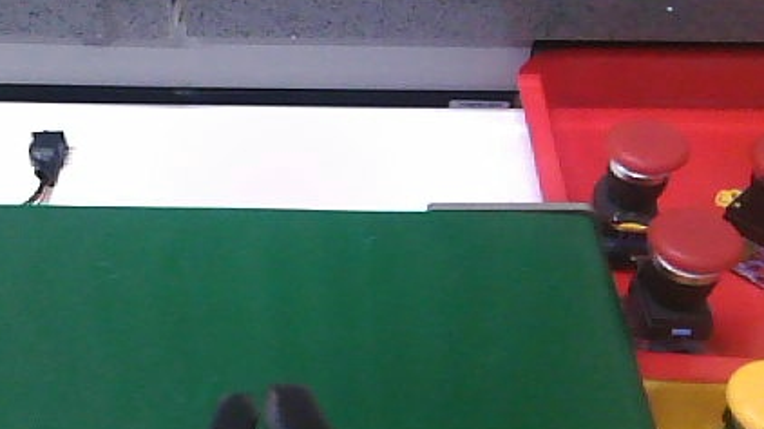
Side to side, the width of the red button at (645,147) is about 0.04 meters.
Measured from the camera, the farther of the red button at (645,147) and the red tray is the red tray.
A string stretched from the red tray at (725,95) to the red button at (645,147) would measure 0.17 meters.
